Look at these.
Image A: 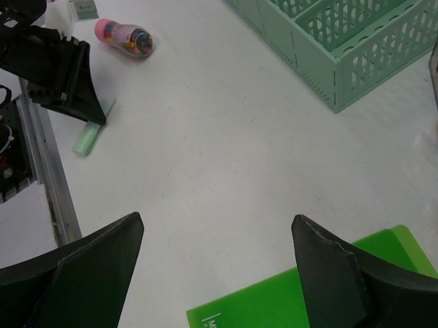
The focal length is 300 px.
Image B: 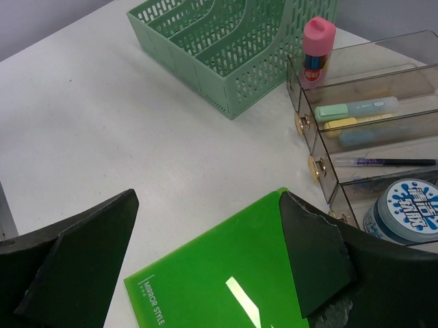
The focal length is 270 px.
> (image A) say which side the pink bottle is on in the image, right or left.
left
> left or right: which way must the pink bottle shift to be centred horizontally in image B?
left
